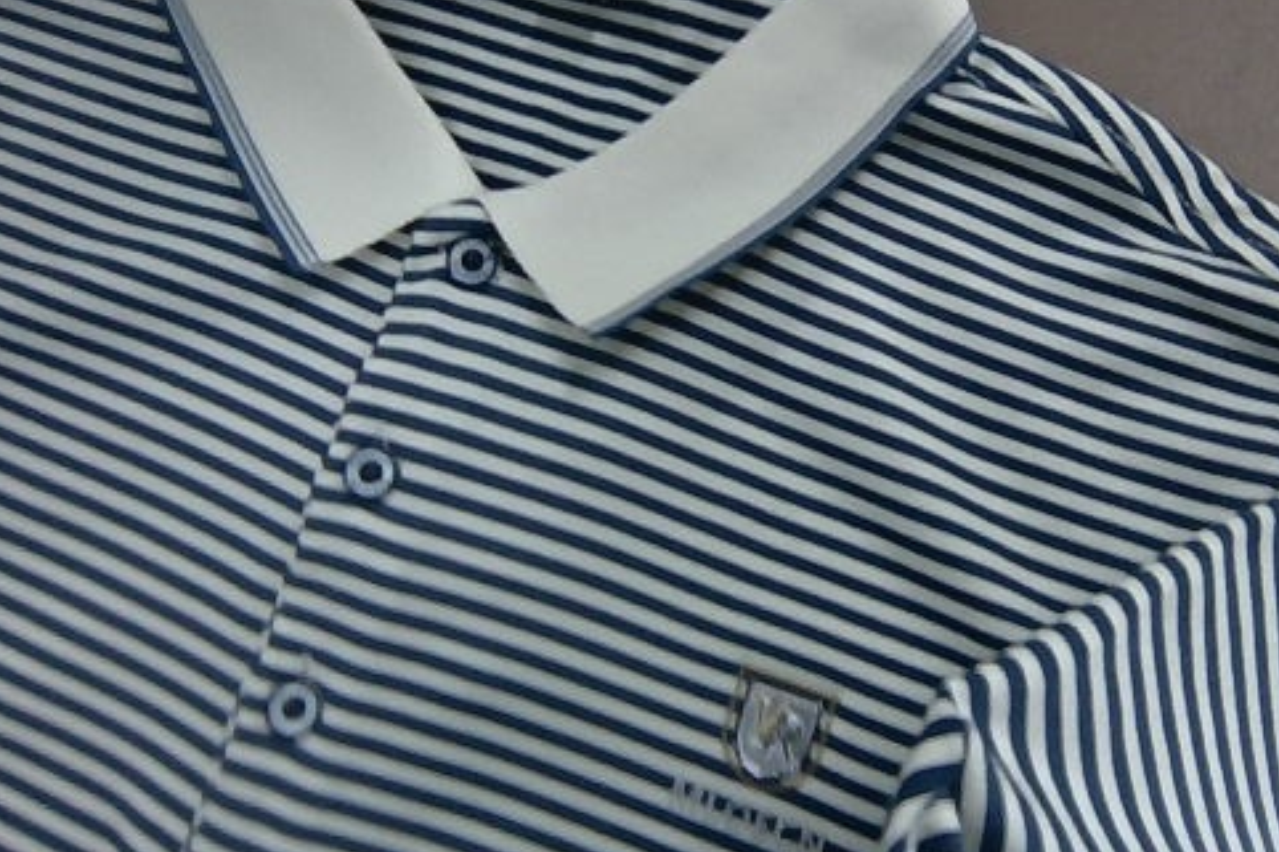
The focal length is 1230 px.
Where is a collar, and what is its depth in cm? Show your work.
Location: (338, 144)
Endpoints: (180, 32), (894, 117)
Size in pixels = sqrt((894 - 180)**2 + (117 - 32)**2) = 719 px
Actual size ~ 16.8 cm
Depth = focal length * actual size / size in pixels = 1230 * 16.8 / 719 = 28.7 cm
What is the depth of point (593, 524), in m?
0.26
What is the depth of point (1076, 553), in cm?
25.3
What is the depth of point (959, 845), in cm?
17.2
